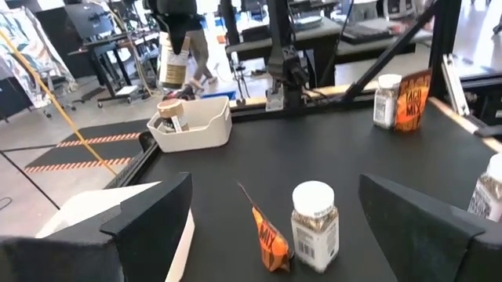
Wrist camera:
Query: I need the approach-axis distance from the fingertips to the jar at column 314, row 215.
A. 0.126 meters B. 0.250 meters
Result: A
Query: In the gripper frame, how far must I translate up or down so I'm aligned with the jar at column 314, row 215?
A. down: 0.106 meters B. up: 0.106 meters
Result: A
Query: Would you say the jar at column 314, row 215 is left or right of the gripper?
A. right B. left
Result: A
